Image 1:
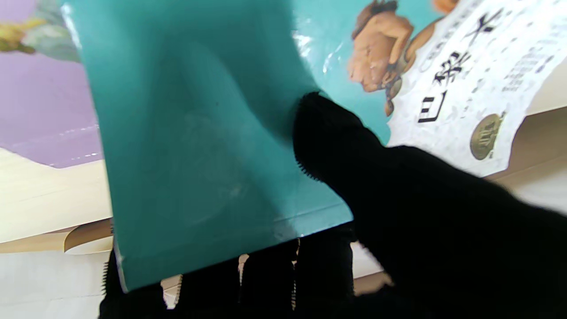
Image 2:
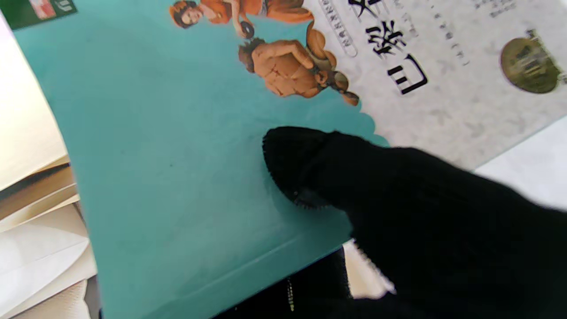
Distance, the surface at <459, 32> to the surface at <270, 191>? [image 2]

Close to 12.2 cm.

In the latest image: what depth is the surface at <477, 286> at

Somewhere near 4.7 cm.

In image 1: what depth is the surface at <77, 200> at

I'd estimate 25.4 cm.

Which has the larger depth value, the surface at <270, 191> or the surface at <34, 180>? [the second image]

The surface at <34, 180> lies farther out.

